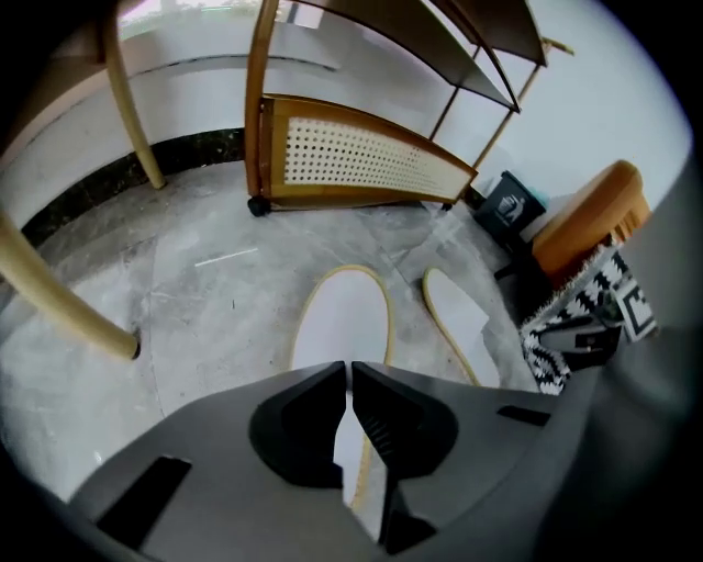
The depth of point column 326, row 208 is 34.0 centimeters.
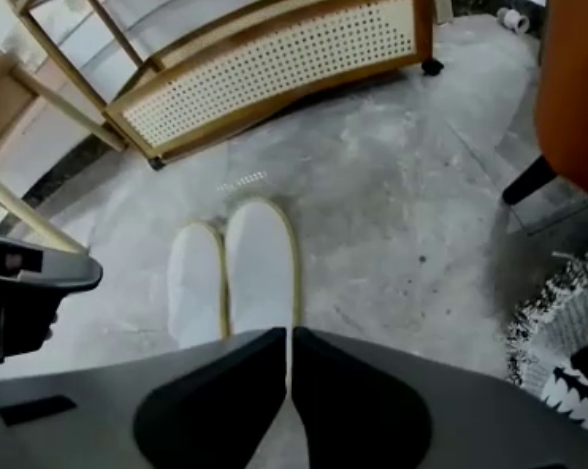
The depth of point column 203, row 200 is 43.1 centimeters.
